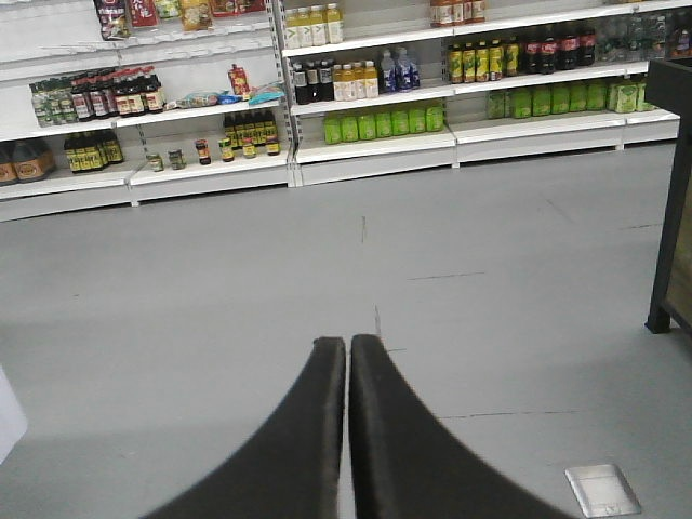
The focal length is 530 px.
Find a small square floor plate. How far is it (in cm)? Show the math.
Pixel: (601, 489)
Edges: (574, 493), (630, 488)
Size in pixels = sqrt((630 - 574)**2 + (493 - 488)**2) = 56 px
Real size ~ 11.6 cm
Depth = focal length * real size / size in pixels = 530 * 11.6 / 56 = 109.8 cm
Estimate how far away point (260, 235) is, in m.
2.497
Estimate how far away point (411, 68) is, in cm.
290.9
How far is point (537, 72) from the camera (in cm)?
291.7
